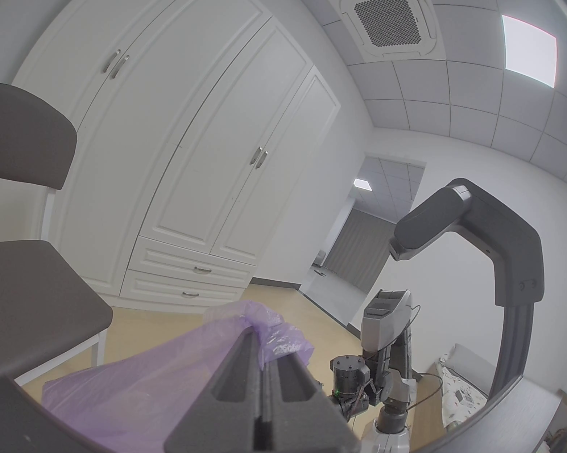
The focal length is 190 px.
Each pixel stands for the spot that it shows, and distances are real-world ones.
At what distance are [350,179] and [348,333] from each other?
6.995ft

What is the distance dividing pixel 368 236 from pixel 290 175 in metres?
5.485

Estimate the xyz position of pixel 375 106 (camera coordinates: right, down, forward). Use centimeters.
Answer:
(136.9, -174.2, 236.1)

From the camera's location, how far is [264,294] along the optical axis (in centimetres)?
203.6

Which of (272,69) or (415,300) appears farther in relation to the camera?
(415,300)

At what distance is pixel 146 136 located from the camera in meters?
0.589

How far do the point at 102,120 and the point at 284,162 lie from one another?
948mm

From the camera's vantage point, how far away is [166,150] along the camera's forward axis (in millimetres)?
668

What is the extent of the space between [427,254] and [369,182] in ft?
11.033

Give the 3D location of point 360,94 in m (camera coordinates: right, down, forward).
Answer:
(1.136, -1.862, 2.276)

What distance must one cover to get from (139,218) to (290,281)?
2290 mm

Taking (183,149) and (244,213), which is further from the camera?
(244,213)

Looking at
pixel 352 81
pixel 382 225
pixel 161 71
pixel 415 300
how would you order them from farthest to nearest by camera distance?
1. pixel 382 225
2. pixel 352 81
3. pixel 415 300
4. pixel 161 71

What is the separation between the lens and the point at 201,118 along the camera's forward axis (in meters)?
0.714

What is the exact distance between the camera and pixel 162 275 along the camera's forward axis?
0.834 metres

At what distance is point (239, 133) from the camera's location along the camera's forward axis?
0.863 m

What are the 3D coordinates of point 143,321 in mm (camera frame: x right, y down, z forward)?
(-726, 503, 755)

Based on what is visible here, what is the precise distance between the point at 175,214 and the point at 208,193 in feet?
0.632

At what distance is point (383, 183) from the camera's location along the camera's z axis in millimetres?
4443

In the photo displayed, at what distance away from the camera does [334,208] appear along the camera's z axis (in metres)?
2.708

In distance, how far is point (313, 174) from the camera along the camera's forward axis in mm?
2147

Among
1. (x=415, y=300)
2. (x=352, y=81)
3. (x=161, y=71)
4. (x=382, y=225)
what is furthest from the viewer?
(x=382, y=225)
